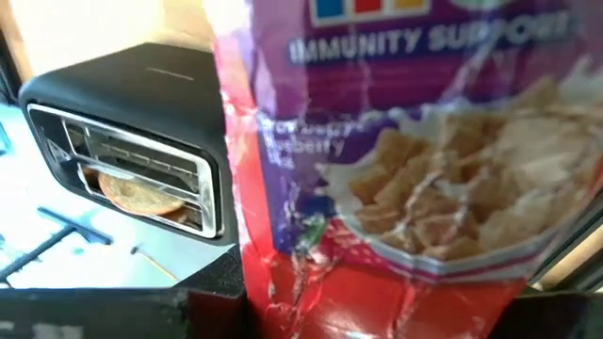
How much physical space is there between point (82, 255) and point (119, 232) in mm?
755

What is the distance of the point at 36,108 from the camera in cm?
27.3

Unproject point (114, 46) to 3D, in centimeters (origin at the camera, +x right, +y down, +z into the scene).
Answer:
(-27.1, -18.0, 43.0)

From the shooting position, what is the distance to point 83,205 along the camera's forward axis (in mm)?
2340

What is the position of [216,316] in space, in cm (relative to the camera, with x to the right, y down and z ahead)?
(-1.3, 2.1, 4.3)

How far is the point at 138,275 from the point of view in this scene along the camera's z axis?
2.644m

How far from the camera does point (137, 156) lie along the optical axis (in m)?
0.268

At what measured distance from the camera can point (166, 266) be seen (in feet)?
7.925

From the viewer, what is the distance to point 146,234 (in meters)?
2.268

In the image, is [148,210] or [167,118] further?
[148,210]

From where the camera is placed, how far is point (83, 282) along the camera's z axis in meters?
3.041

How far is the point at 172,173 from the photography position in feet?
0.872

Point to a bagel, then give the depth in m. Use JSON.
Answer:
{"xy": [141, 192], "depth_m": 0.287}

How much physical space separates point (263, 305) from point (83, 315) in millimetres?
33

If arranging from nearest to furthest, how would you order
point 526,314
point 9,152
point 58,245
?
point 526,314 → point 9,152 → point 58,245

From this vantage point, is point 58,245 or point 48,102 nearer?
point 48,102

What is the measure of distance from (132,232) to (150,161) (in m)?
2.409

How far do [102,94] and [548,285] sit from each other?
0.563 m
